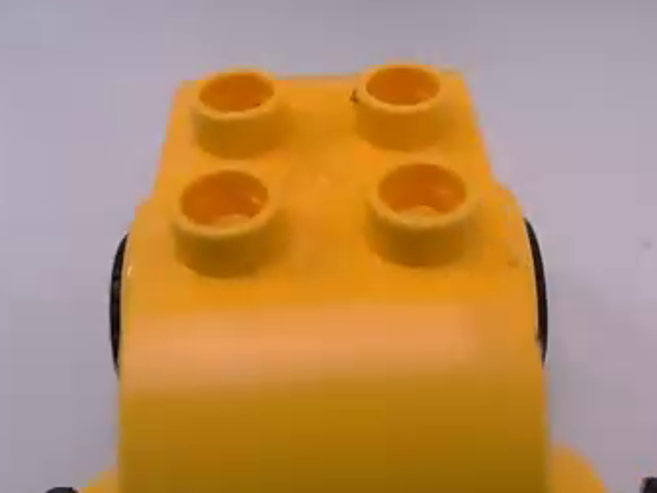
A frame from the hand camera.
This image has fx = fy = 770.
lens-to-surface at (421,454) distance - 6.9 cm
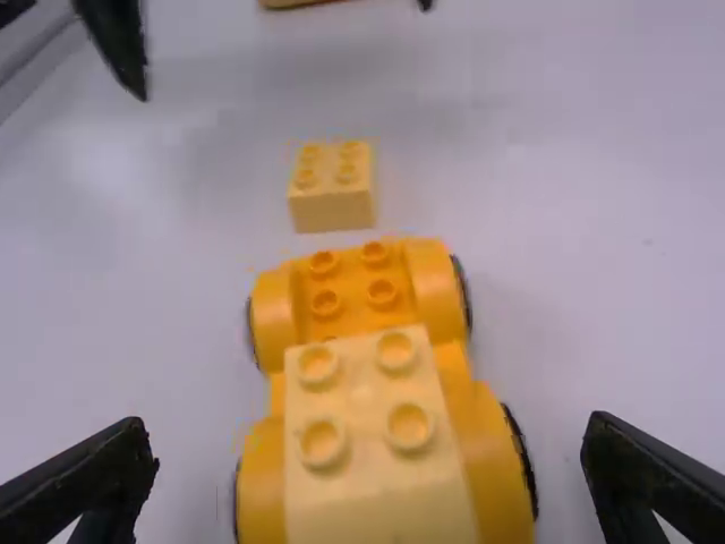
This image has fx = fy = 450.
lens-to-surface at (378,435) distance - 8.2 cm
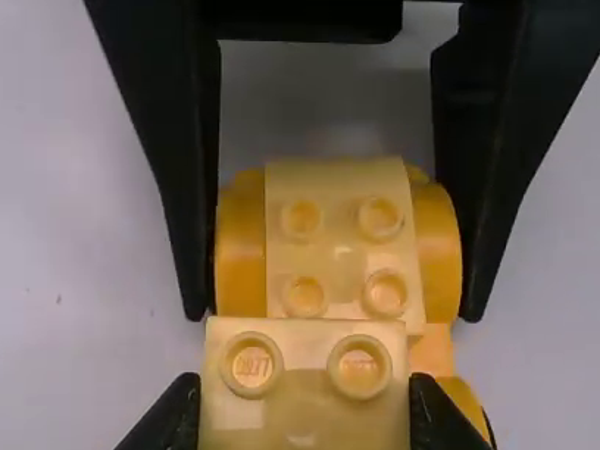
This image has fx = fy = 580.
lens-to-surface at (278,169) distance - 12.9 cm
